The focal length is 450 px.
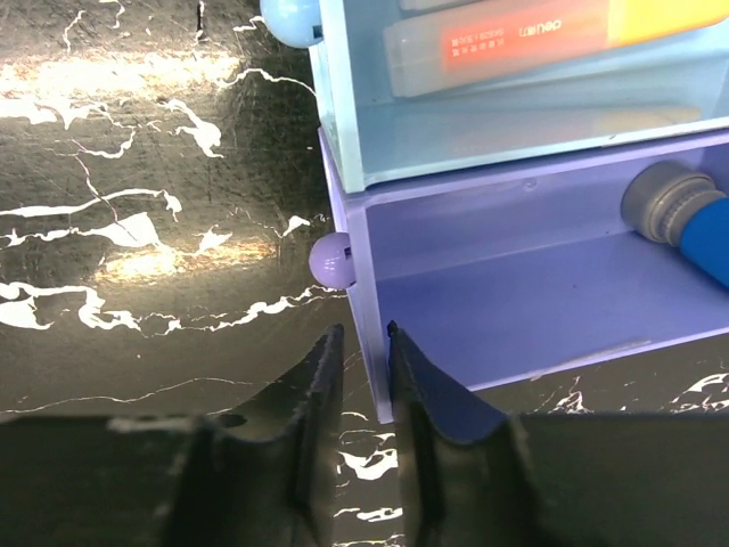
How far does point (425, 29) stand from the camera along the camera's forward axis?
14.1cm

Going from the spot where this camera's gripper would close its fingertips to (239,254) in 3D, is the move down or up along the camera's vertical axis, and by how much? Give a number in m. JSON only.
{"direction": "up", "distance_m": 0.029}

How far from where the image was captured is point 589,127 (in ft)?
0.372

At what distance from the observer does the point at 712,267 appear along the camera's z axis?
0.539 feet

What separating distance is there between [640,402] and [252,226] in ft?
0.873

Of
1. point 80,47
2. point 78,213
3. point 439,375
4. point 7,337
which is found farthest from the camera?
point 7,337

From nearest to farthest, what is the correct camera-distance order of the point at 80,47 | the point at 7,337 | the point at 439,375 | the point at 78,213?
the point at 439,375 → the point at 80,47 → the point at 78,213 → the point at 7,337

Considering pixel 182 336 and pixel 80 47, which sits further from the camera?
pixel 182 336

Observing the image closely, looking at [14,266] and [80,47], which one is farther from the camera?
[14,266]

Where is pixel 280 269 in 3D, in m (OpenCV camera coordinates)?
(-0.038, -0.004, 0.191)

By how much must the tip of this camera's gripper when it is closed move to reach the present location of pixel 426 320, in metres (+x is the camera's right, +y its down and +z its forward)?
(0.024, -0.003, 0.022)

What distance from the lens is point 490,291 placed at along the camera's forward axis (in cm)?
18.1

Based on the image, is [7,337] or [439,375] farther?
[7,337]

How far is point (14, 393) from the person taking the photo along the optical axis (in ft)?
0.652

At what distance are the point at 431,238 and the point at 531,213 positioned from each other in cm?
4.6

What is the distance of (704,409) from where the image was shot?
0.990 ft

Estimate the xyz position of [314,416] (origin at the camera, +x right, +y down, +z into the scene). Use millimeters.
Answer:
(-10, 27, 86)

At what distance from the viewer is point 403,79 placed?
14.8cm

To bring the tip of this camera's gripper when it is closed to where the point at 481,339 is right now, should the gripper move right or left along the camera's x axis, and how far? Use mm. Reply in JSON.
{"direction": "right", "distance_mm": 42}

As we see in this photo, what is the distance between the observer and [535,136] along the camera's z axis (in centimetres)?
11.2

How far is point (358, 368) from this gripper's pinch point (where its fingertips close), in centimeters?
8.2

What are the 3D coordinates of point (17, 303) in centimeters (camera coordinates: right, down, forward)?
(-14.2, 1.0, 17.8)

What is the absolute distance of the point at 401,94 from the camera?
151 millimetres

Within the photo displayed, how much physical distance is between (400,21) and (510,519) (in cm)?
14.6

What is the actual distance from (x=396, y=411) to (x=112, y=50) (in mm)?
143

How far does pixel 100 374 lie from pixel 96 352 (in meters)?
0.012

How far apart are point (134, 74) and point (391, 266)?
116 mm
